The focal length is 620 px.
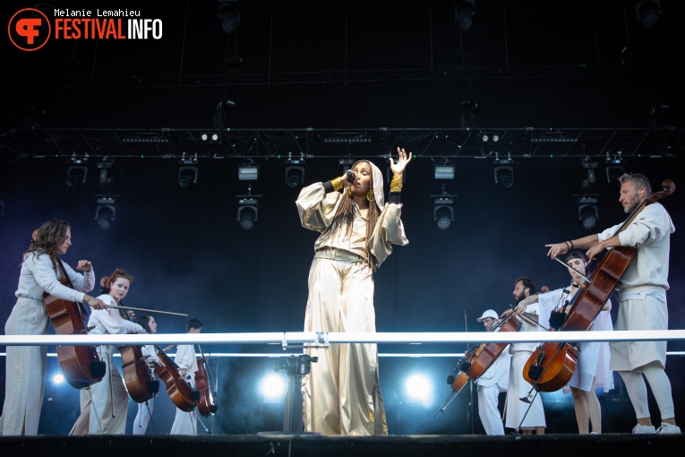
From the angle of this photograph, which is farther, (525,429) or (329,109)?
(329,109)

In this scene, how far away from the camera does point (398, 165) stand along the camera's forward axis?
13.9 feet

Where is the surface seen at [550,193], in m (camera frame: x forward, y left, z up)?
(11.05, -3.68, 0.63)

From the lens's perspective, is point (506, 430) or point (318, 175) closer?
point (506, 430)

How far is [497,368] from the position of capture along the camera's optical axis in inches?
278

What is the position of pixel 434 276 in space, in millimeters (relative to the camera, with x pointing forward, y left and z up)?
(10992, -1628, -845)

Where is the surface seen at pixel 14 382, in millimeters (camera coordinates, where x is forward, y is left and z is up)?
(4312, 2269, -1063)

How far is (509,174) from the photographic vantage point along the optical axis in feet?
33.1

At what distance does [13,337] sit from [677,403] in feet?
32.2

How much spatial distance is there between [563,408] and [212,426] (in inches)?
203

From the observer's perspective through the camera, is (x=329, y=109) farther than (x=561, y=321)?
Yes

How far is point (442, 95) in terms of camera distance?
1123 cm

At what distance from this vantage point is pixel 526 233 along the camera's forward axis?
1101 centimetres

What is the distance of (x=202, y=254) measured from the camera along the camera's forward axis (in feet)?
37.4

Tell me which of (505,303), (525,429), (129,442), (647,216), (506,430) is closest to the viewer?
(129,442)

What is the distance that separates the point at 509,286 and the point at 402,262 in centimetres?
190

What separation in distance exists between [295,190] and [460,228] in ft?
10.2

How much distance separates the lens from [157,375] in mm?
6430

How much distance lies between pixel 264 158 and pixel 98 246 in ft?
11.8

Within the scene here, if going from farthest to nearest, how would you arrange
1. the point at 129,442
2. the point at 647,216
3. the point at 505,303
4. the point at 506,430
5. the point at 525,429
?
1. the point at 505,303
2. the point at 506,430
3. the point at 525,429
4. the point at 647,216
5. the point at 129,442

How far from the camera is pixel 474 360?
6.60 meters

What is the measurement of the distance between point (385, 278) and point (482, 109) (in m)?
3.42

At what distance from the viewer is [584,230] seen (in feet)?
35.5
